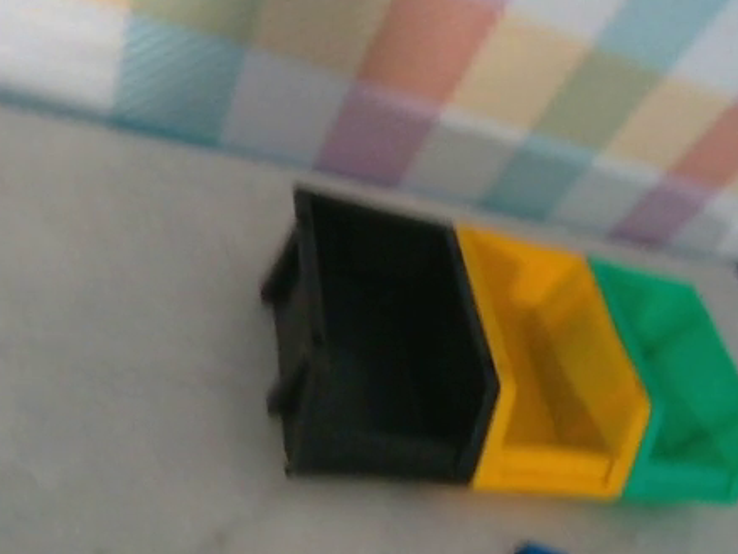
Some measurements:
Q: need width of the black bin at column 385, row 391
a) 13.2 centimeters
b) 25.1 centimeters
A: a
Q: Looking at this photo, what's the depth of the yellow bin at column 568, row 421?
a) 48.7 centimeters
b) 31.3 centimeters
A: a
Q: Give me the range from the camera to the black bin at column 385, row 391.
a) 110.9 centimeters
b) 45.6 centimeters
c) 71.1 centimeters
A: b
